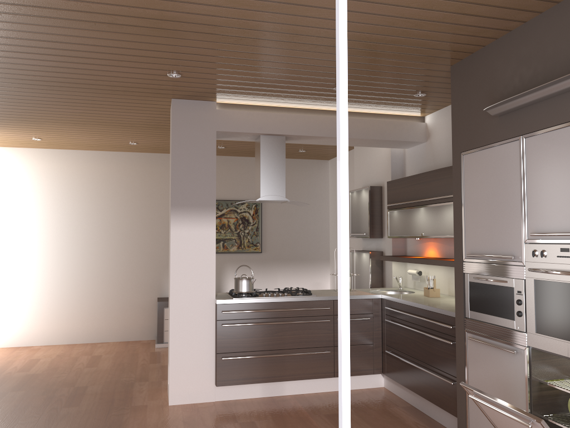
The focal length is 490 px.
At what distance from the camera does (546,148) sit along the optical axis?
8.95ft

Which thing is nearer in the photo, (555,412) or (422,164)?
(555,412)

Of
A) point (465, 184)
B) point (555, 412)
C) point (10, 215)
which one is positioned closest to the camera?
point (555, 412)

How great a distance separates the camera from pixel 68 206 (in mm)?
6897

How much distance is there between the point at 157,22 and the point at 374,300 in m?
3.14

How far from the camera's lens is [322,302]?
15.1ft

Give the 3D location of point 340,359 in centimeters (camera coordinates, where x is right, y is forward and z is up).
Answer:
(13, 113, -33)

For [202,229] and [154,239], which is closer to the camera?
[202,229]

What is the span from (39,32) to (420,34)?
234cm

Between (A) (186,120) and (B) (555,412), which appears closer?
(B) (555,412)

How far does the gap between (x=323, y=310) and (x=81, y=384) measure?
2.54m

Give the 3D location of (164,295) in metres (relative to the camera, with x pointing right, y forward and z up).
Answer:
(-1.75, 7.17, -1.18)

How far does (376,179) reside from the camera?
19.2 ft

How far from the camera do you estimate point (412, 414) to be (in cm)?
405

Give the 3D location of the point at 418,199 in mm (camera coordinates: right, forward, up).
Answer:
(1242, 4599, 137)

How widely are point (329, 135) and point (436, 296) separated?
1814mm

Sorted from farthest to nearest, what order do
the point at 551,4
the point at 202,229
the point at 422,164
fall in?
the point at 422,164
the point at 202,229
the point at 551,4

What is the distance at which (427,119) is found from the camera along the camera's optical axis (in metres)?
5.04

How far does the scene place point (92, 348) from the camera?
6.57 metres

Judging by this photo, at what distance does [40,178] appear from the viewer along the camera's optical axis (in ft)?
22.4

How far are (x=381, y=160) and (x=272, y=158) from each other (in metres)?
1.61

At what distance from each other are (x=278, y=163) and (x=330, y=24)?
6.43 ft

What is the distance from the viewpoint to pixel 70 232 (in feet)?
22.6
